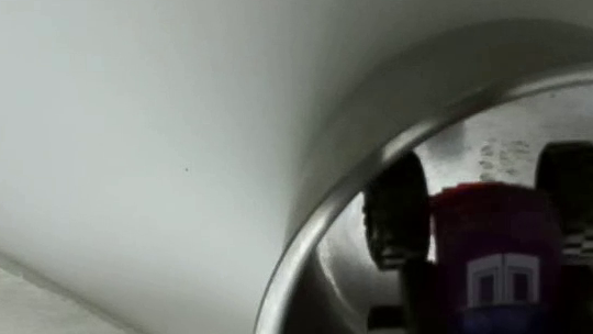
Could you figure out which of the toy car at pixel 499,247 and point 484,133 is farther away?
Point 484,133.
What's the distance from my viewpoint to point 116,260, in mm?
267 mm.
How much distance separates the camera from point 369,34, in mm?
234 mm.
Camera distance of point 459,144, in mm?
252 mm.
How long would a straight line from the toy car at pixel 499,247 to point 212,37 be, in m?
0.115 m.
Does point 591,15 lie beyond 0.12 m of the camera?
Yes.
